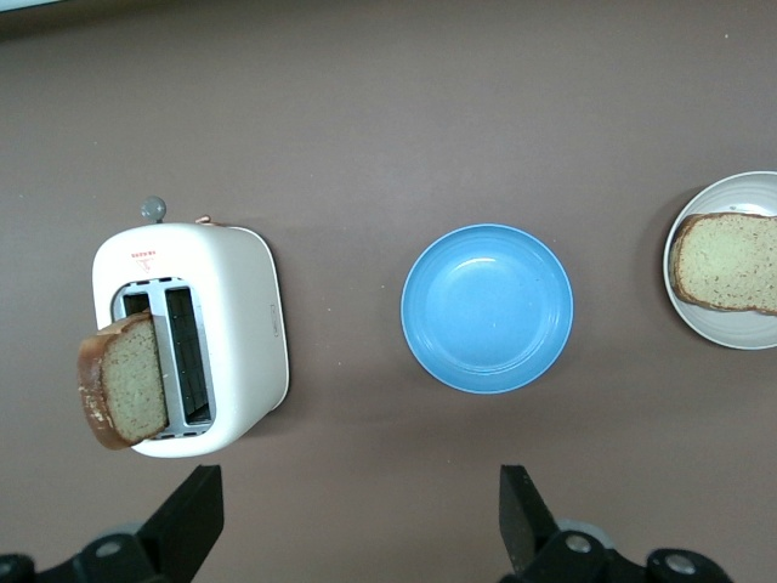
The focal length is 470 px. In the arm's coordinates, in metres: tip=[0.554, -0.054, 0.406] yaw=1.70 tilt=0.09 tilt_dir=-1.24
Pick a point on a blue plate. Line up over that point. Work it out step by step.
Blue plate: at (487, 296)
Where the gripper would land: (413, 313)
Offset right in the image ~ 0.088 m
Offset up in the image ~ 0.018 m
Image right, in the arm's axes = (cos(yaw), sin(yaw)) = (cos(1.70), sin(1.70)) = (-0.129, 0.992)
Image up, in the arm's axes = (-sin(yaw), cos(yaw)) = (-0.992, -0.129)
Move = offset right * image right + offset up * image up = 0.088 * (-0.129, 0.992) + 0.018 * (-0.992, -0.129) = (-0.029, 0.085) m
Goal = tip + move = (0.554, -0.054) + (-0.029, 0.085) = (0.525, 0.031) m
Distance to move = sqrt((-0.029)**2 + 0.085**2) = 0.090 m
Already lined up (within 0.02 m)? 0.090 >= 0.02, so no
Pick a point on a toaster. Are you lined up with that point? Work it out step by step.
Toaster: at (203, 276)
Where the gripper would land: (413, 313)
Offset right in the image ~ -0.182 m
Offset up in the image ~ 0.055 m
Image right, in the arm's axes = (cos(yaw), sin(yaw)) = (cos(1.70), sin(1.70)) = (-0.129, 0.992)
Image up, in the arm's axes = (-sin(yaw), cos(yaw)) = (-0.992, -0.129)
Move = offset right * image right + offset up * image up = -0.182 * (-0.129, 0.992) + 0.055 * (-0.992, -0.129) = (-0.031, -0.188) m
Goal = tip + move = (0.554, -0.054) + (-0.031, -0.188) = (0.523, -0.242) m
Distance to move = sqrt((-0.031)**2 + (-0.188)**2) = 0.191 m
Lined up (within 0.02 m)? 0.191 >= 0.02, so no
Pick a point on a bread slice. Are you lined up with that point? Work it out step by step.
Bread slice: at (119, 379)
Where the gripper would land: (413, 313)
Offset right in the image ~ -0.231 m
Offset up in the image ~ -0.024 m
Image right, in the arm's axes = (cos(yaw), sin(yaw)) = (cos(1.70), sin(1.70)) = (-0.129, 0.992)
Image up, in the arm's axes = (-sin(yaw), cos(yaw)) = (-0.992, -0.129)
Move = offset right * image right + offset up * image up = -0.231 * (-0.129, 0.992) + (-0.024) * (-0.992, -0.129) = (0.054, -0.226) m
Goal = tip + move = (0.554, -0.054) + (0.054, -0.226) = (0.608, -0.280) m
Distance to move = sqrt(0.054**2 + (-0.226)**2) = 0.232 m
Lined up (within 0.02 m)? 0.232 >= 0.02, so no
